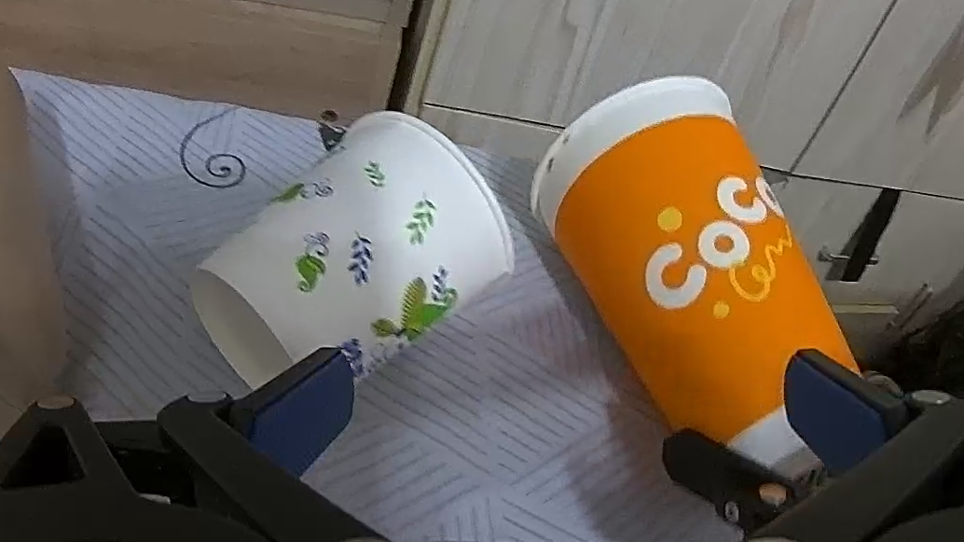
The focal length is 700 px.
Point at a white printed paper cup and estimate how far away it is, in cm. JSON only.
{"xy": [392, 233], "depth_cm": 18.8}
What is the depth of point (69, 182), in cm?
21.5
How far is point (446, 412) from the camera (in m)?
0.213
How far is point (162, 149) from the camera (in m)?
0.247
